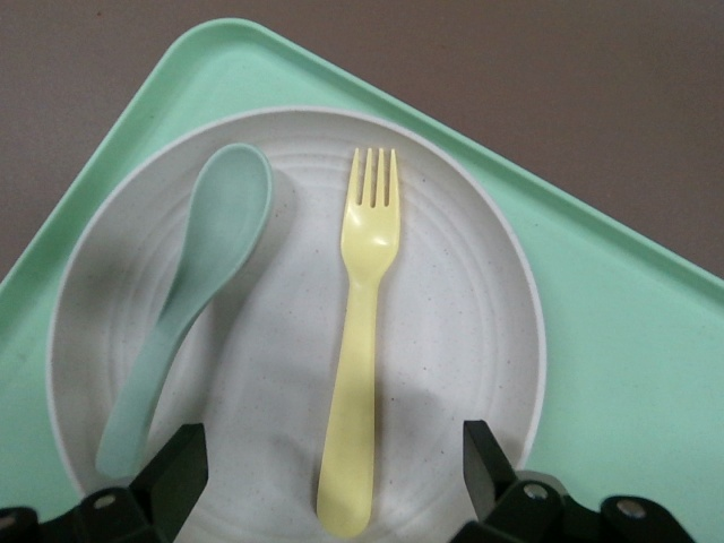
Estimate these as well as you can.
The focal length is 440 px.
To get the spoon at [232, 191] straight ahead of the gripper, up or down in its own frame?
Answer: In the end effector's frame, the vertical direction toward the spoon at [232, 191] is up.
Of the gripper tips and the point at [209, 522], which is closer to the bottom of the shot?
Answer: The point at [209, 522] is closer to the bottom edge than the gripper tips.
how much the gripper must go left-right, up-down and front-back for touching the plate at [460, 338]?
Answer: I can touch the plate at [460, 338] with my fingertips by moving 51 mm right, 30 mm up and 21 mm forward.
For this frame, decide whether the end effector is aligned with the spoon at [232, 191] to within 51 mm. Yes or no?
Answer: No
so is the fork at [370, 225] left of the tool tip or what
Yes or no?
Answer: No
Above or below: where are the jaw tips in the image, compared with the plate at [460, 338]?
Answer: The jaw tips appear below the plate at [460, 338] in the image.
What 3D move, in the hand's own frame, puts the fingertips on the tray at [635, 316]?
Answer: The gripper-frame move from the fingertips to the tray at [635, 316] is 126 mm right, 39 mm up and 24 mm forward.
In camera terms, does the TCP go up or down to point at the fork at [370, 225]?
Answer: In the wrist camera frame, the gripper points at the fork at [370, 225] by going up.
